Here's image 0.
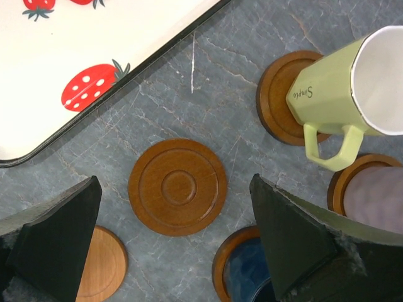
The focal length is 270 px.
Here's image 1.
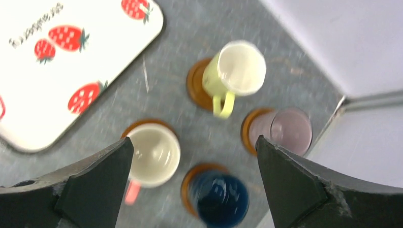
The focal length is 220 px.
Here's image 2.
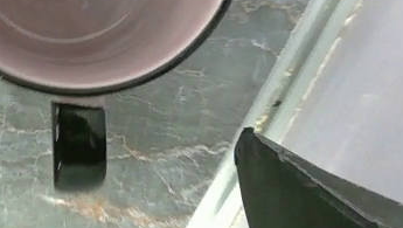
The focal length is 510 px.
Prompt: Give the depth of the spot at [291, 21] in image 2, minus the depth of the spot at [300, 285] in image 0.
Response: 155 mm.

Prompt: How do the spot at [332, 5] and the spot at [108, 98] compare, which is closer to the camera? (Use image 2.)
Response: The spot at [108, 98].

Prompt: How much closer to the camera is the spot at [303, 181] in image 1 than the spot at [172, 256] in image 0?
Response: 227 mm.

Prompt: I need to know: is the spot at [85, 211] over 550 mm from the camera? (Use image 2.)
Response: No.

